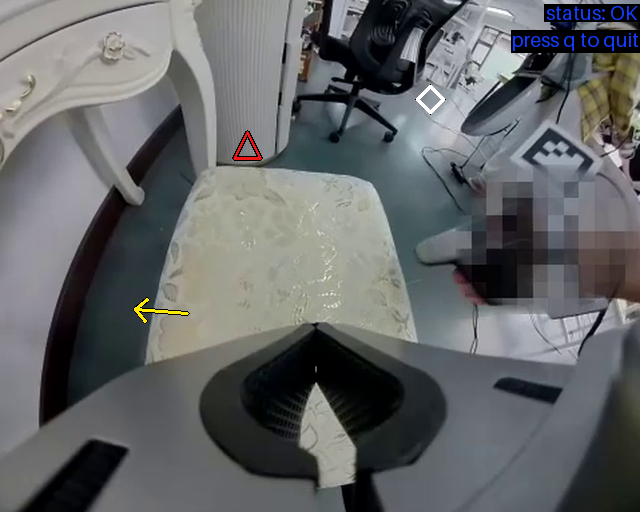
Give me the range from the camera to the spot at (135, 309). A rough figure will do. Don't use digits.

Forty-eight centimetres

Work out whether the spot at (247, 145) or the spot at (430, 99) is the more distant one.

The spot at (430, 99)

